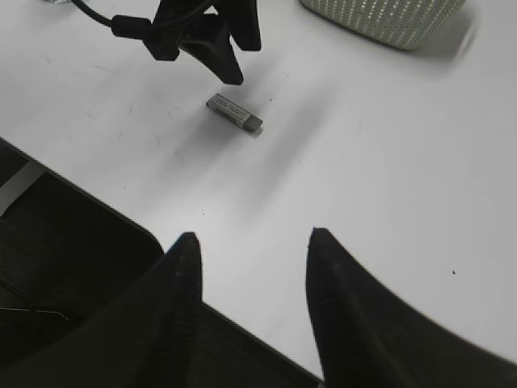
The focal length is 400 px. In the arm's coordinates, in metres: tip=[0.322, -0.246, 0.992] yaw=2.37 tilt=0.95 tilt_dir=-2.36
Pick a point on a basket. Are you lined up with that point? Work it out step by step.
Basket: pixel (402, 24)
Spot straight below the gripper: (245, 350)
Error right in the image ≈ 0.170 m
Error up in the image ≈ 0.324 m
Image right, in the arm's axes = (cos(yaw), sin(yaw)) = (cos(2.37), sin(2.37)) = (-0.717, 0.697)
Image up, in the arm's axes = (-sin(yaw), cos(yaw)) = (-0.697, -0.717)
Move = error right * image right + error up * image up = 0.170 * (-0.717, 0.697) + 0.324 * (-0.697, -0.717) = (-0.348, -0.114) m
New position = tip + move = (0.322, -0.246) + (-0.348, -0.114) = (-0.026, -0.360) m
Distance to move = sqrt((-0.348)^2 + (-0.114)^2) = 0.366 m
Lined up (within 0.02 m)? 0.366 >= 0.02, so no
